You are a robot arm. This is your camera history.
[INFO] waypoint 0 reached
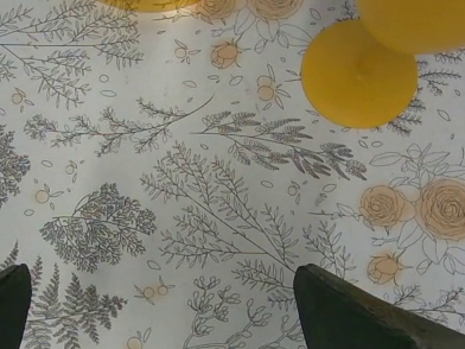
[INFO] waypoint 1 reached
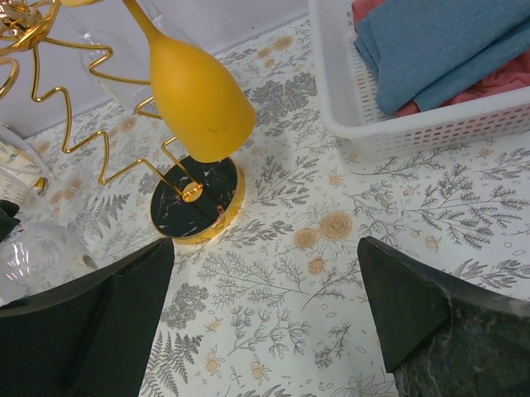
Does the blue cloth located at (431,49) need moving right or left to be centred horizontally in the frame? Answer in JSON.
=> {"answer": "left"}
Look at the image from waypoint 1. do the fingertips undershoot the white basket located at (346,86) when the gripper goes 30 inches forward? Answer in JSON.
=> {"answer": false}
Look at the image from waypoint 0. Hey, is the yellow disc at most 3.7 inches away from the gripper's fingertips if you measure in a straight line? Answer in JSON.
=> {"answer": false}
